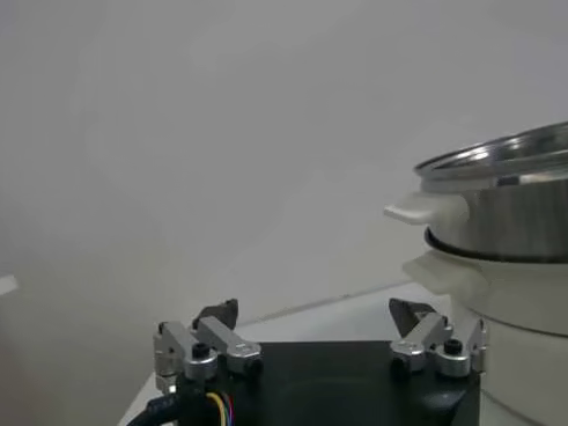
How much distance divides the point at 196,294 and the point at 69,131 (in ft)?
1.12

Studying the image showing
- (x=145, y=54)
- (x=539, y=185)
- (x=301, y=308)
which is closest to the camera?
(x=539, y=185)

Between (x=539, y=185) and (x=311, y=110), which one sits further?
(x=311, y=110)

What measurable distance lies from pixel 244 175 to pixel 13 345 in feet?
1.65

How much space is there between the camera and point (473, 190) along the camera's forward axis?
27.3cm

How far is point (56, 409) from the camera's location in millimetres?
689

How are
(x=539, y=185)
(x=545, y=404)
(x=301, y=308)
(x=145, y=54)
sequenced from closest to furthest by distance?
1. (x=539, y=185)
2. (x=545, y=404)
3. (x=145, y=54)
4. (x=301, y=308)

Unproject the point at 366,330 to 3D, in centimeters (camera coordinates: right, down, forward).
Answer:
(12.0, 17.1, 55.1)

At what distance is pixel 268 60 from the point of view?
2.069 feet

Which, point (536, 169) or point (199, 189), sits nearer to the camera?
point (536, 169)

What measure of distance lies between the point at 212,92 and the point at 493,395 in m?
0.56

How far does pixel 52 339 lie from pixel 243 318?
336 millimetres

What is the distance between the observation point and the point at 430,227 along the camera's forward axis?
1.132 ft

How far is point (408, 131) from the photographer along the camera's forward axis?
0.66 metres

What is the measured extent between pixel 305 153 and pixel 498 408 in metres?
0.46

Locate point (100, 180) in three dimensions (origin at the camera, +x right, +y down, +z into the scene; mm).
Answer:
(-305, -55, 639)

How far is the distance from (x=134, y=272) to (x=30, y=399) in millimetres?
305

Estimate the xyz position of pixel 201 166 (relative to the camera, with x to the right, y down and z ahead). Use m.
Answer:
(-0.138, -0.078, 0.646)

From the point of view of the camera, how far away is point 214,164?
0.65 m

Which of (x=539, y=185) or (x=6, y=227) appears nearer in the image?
(x=539, y=185)

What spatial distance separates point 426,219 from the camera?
0.30 metres

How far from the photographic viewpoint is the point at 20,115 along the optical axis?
0.62 m

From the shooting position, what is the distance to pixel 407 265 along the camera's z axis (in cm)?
34.6
